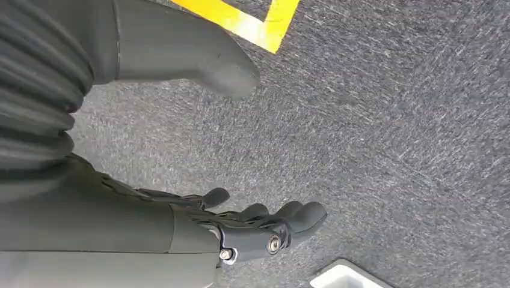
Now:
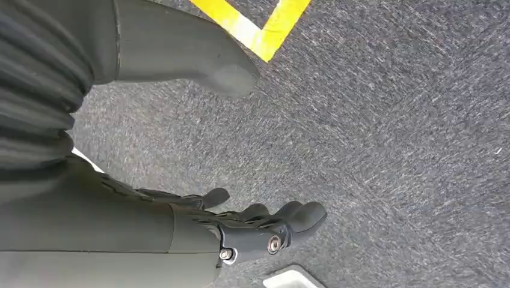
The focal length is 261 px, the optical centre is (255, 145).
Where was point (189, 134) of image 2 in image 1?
[210, 143]
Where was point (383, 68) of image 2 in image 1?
[396, 32]
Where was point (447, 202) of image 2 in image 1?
[495, 161]
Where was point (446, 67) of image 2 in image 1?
[466, 15]
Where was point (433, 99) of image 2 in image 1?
[457, 53]
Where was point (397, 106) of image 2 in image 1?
[419, 68]
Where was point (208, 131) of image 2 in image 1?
[229, 135]
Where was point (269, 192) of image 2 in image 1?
[300, 186]
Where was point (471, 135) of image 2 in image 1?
[508, 83]
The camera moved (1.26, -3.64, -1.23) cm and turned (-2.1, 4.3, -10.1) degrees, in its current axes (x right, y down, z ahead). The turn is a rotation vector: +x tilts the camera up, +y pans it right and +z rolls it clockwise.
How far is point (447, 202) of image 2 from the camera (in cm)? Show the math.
Match in image 1: (495, 161)
Lens distortion: small
Without the rotation = (495, 161) rotated by (2.1, -4.3, 10.1) degrees = (455, 188)
Parallax in y = 188 - 202 = -14 px
Pixels from centre = 188 - 145 = 43 px
Depth = (focal length · move down - pixels from centre · move ahead) / parallax = (261 · (-3.64) - 43 · (-1.23)) / (-14) = (-950.04 - (-52.89)) / (-14) = -897.15 / (-14) = 64.1 cm
